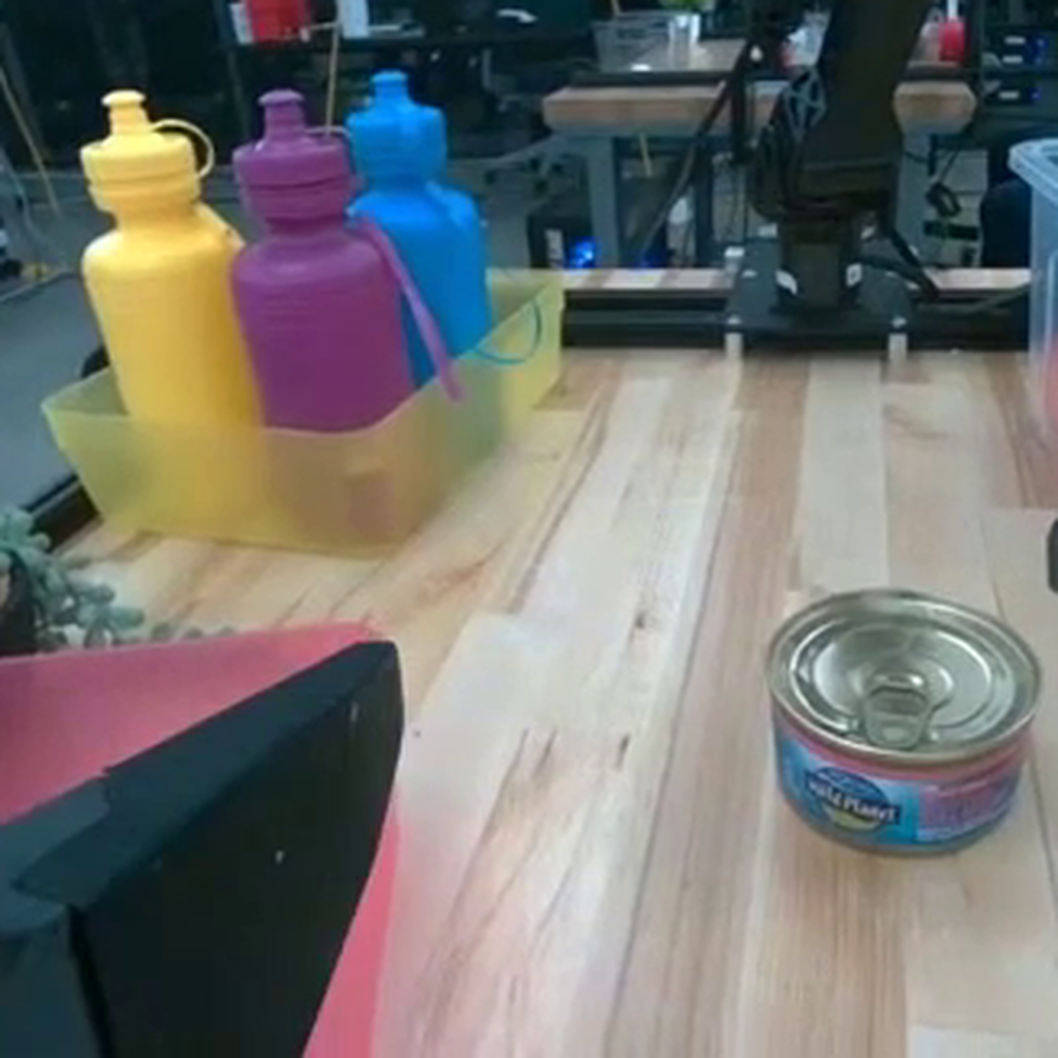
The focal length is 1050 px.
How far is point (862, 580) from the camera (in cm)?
46.1
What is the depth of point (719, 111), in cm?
186.8
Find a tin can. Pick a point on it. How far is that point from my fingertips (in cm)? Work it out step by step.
Where the fingertips would meet: at (784, 669), depth ≈ 11.0 cm
Tin can: at (897, 671), depth ≈ 33.8 cm
Forward = object depth − fingertip depth = 33.8 − 11.0 = 22.8 cm
Right of the fingertips ≈ 5.8 cm
Down from the fingertips ≈ 4.1 cm
Distance = √(forward² + right² + down²) = √(22.8² + 5.8² + 4.1²) = 23.9 cm
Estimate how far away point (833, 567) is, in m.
0.474
